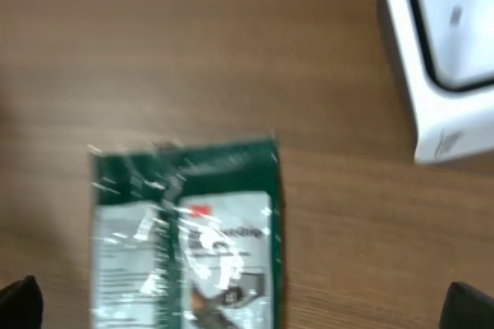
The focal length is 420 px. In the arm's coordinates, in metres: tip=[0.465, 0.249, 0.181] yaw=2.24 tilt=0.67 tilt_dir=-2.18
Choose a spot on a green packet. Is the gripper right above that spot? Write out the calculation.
Green packet: pixel (187, 273)
Spot straight below the gripper: (306, 261)
Offset right in the picture: about -0.078 m
Offset up in the picture: about -0.008 m
Picture right, in the arm's axes = (cos(yaw), sin(yaw)) = (cos(2.24), sin(2.24)) = (-0.620, 0.784)
Picture up, in the arm's axes = (-sin(yaw), cos(yaw)) = (-0.784, -0.620)
Move = offset right * picture right + offset up * picture up = -0.078 * (-0.620, 0.784) + (-0.008) * (-0.784, -0.620) = (0.055, -0.056) m
Goal = tip + move = (0.465, 0.249) + (0.055, -0.056) = (0.520, 0.193) m
Length of the move = sqrt(0.055^2 + (-0.056)^2) = 0.078 m
Lined up (within 0.02 m)? 0.078 >= 0.02, so no
